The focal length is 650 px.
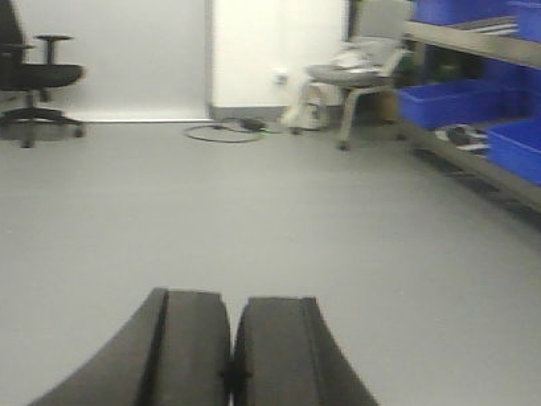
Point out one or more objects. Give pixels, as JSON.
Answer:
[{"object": "black office chair", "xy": [15, 45]}]

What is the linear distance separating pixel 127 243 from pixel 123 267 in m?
0.199

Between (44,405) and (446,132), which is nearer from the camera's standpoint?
(44,405)

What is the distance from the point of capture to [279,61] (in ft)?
13.192

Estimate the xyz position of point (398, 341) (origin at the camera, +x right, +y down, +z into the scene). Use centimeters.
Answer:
(36.1, 39.3, 190.4)

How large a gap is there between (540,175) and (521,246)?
0.876 ft

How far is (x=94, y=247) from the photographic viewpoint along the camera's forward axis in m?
2.417

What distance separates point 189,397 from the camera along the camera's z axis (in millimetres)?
90

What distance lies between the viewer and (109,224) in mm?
2632

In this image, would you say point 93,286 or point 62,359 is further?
point 93,286

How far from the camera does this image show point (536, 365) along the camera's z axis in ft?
5.964

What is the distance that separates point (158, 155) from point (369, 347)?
200.2 cm

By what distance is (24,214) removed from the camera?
2.694 metres

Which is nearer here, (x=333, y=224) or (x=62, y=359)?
(x=62, y=359)

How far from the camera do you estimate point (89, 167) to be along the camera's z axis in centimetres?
334.2

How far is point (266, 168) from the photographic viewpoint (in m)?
3.348

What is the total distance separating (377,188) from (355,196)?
147mm

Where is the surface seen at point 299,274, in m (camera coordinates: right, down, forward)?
(0.099, 0.245, 2.266)
